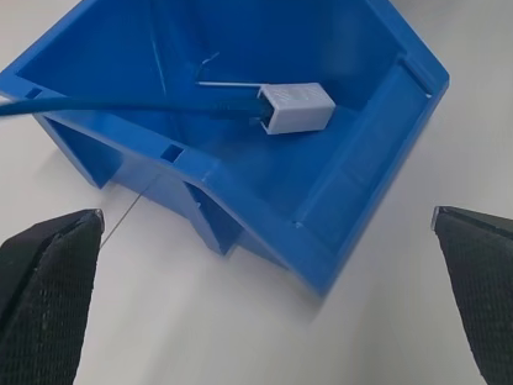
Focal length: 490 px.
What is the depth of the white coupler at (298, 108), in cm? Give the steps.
True size ≈ 3.2 cm
Edge pixels: (273, 109), (335, 107)
Apparent size = √((335 - 273)² + (109 - 107)²) = 62 px
Depth = focal length · true size / apparent size = 490 · 3.2 / 62 = 25.3 cm
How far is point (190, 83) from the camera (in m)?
0.308
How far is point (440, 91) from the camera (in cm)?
21.1
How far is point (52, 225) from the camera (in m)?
0.089
